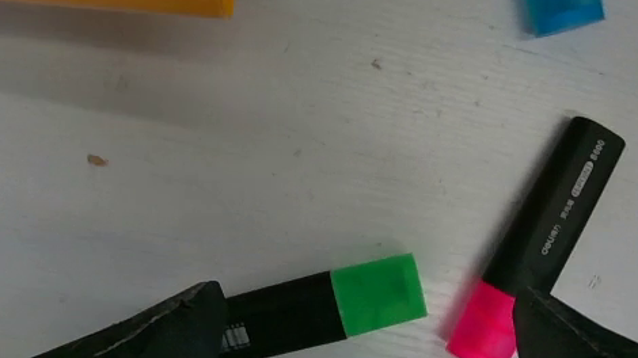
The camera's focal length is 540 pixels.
Prompt: If the green highlighter at pixel <322, 307> had been mistakenly moved to exactly where the pink highlighter at pixel <539, 252> is, which way would it need to go back in the image, left or right?
Response: left

Prompt: Someone meant to say 'the right one' of the green highlighter at pixel <322, 307> and the pink highlighter at pixel <539, 252>, as the camera sees them, but said 'the left one' by mistake. Which did they intend, the green highlighter at pixel <322, 307> or the pink highlighter at pixel <539, 252>?
Response: the pink highlighter

Prompt: If a waterline drawn on the image rose steadily from its bottom edge, which of the pink highlighter at pixel <539, 252> or the green highlighter at pixel <322, 307> would it reach last?
Response: the pink highlighter

